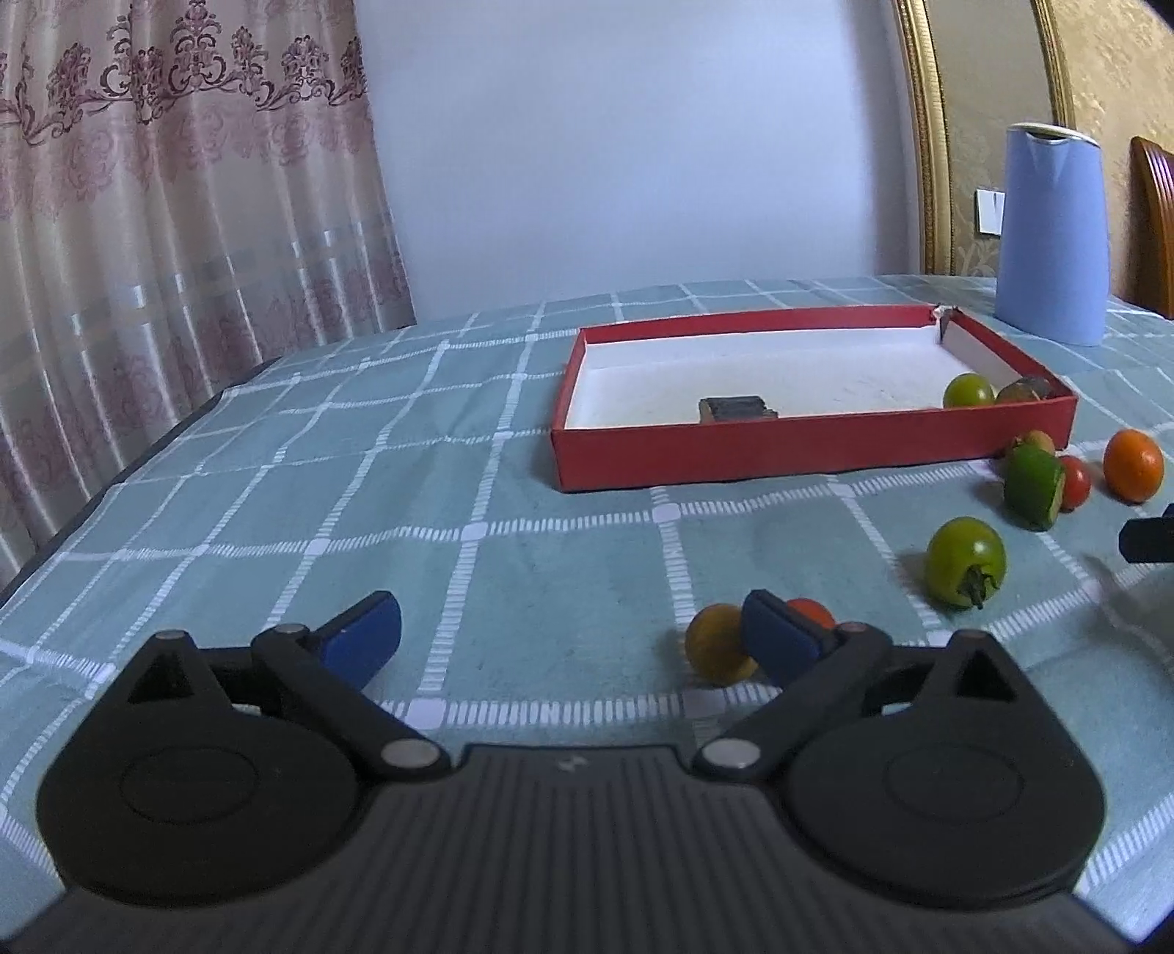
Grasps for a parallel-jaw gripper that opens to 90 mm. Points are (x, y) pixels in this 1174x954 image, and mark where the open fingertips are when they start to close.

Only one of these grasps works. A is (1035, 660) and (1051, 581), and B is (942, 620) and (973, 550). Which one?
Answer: B

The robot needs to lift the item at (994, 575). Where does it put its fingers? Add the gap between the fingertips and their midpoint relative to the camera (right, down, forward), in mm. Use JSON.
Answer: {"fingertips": [[866, 564], [1046, 594]], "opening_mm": 79, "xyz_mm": [143, 43, 163]}

